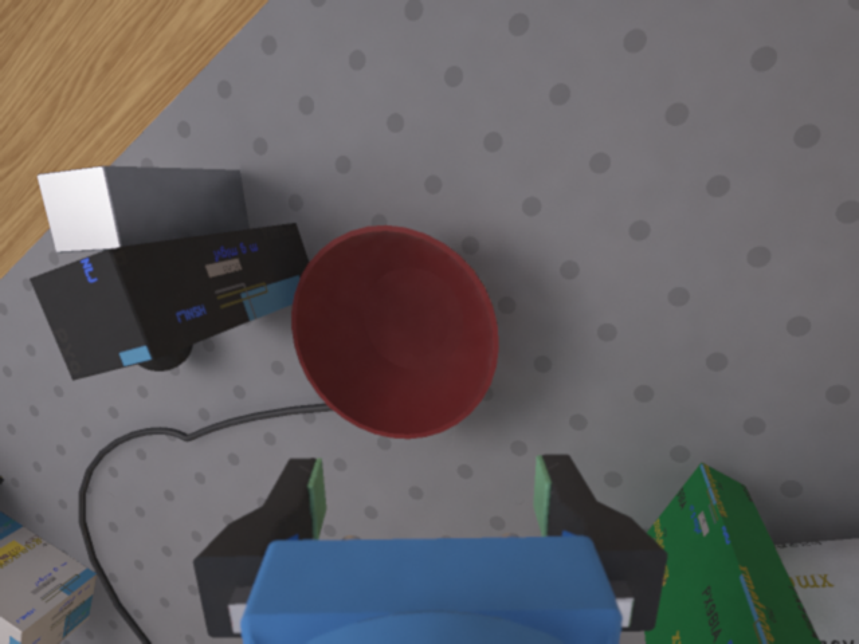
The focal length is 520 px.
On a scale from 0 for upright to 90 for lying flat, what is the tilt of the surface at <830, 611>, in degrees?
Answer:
Roughly 47 deg
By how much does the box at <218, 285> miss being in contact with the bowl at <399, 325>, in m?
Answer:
Roughly 0.006 m
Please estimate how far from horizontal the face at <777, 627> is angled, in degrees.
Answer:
Roughly 90 deg
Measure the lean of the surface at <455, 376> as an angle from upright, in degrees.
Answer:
Roughly 44 deg
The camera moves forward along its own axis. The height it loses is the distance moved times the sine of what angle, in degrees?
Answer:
Roughly 67 deg
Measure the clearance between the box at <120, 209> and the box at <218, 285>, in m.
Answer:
Roughly 0.005 m
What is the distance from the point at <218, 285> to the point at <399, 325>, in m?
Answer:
Roughly 0.113 m
